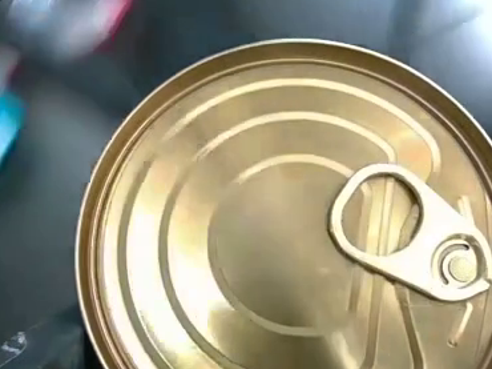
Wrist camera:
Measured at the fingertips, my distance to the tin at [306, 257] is 3.3 cm.
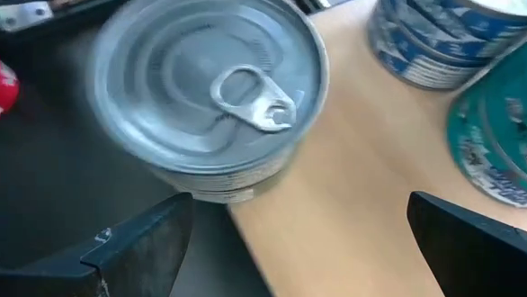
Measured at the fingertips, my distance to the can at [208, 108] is 5.2 cm.
